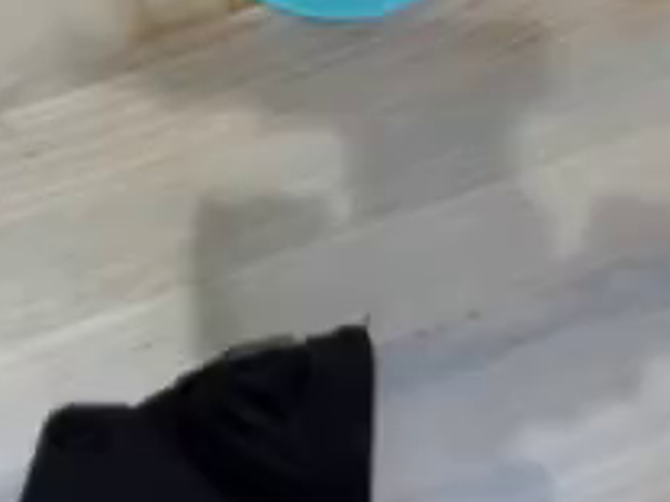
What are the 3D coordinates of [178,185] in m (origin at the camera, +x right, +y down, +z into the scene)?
(-0.059, -0.025, 0.448)

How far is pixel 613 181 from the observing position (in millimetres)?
458

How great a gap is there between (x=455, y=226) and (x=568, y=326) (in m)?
0.06

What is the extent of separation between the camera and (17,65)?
441 millimetres

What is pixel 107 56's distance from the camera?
17.41 inches

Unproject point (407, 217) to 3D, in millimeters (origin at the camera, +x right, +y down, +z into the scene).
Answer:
(28, -13, 454)

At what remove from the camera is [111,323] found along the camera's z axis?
45.1 centimetres

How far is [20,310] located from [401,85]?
0.17m

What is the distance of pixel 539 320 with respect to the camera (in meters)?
0.46

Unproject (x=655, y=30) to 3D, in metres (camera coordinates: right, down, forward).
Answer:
(0.125, -0.086, 0.453)

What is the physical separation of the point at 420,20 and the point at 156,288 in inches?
5.65

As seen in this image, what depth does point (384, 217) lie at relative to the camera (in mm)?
454

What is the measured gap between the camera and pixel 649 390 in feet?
1.53

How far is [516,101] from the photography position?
0.45 m

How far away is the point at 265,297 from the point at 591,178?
0.14 meters

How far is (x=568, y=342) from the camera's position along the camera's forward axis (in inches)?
18.21
